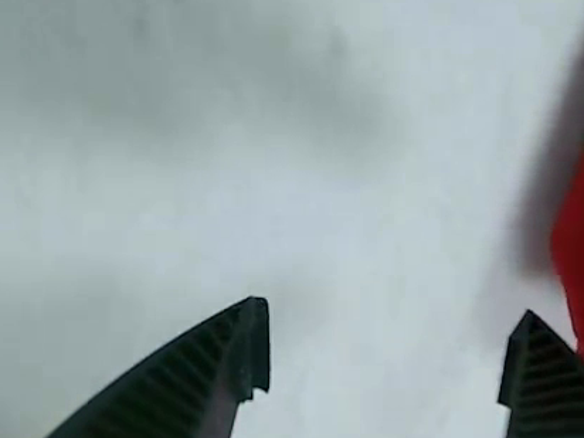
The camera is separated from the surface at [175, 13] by 5.9 in.
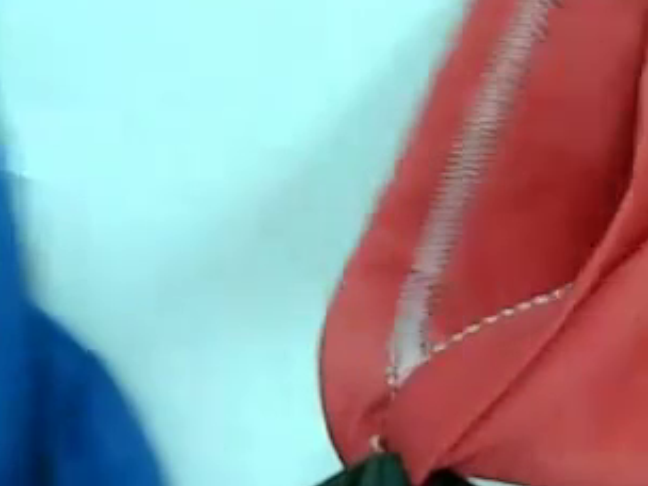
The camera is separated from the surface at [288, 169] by 10.1 in.
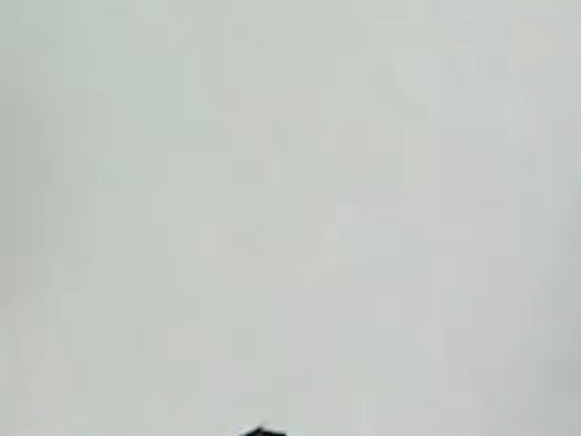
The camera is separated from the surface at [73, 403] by 9.0 in.
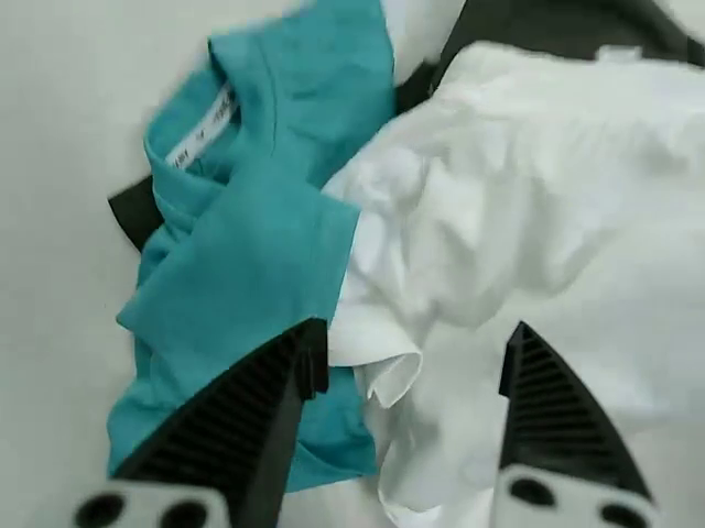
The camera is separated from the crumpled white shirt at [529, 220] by 9.6 in.
